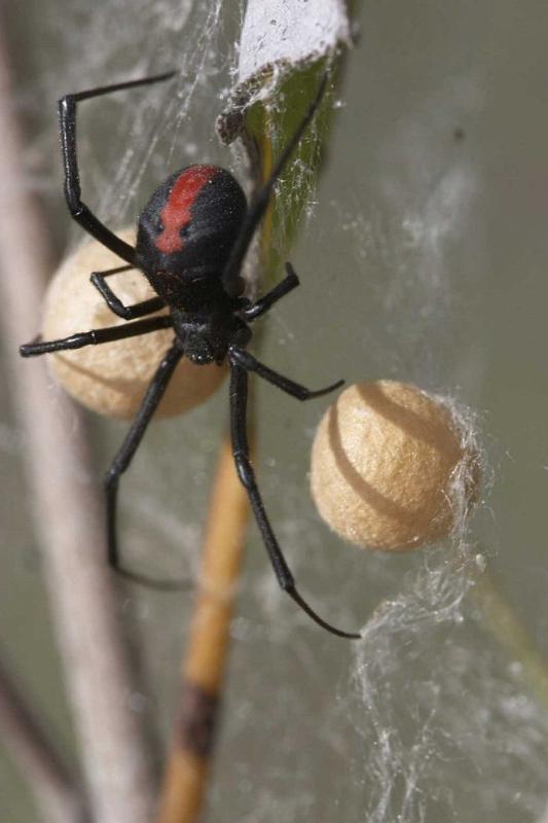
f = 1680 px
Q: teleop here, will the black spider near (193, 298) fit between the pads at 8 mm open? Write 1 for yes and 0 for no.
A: 0
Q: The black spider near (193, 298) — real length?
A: I'd guess 37 mm.
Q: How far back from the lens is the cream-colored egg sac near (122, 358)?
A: It's about 106 mm away.
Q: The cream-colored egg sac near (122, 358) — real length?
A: 12 mm.
